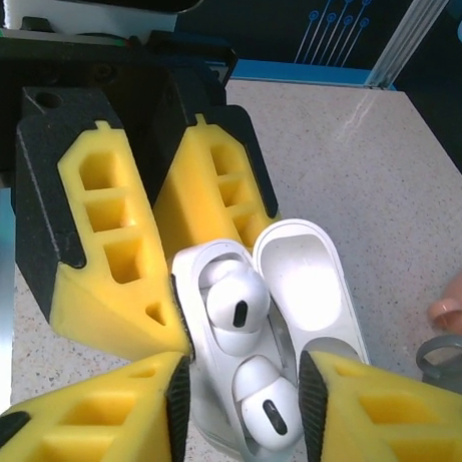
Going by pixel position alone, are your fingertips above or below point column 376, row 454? In the image, the fingertips are above point column 376, row 454.
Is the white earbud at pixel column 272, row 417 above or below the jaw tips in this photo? The white earbud at pixel column 272, row 417 appears below the jaw tips in the photo.
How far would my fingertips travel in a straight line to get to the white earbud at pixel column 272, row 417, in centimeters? About 1.2 centimeters straight-line.
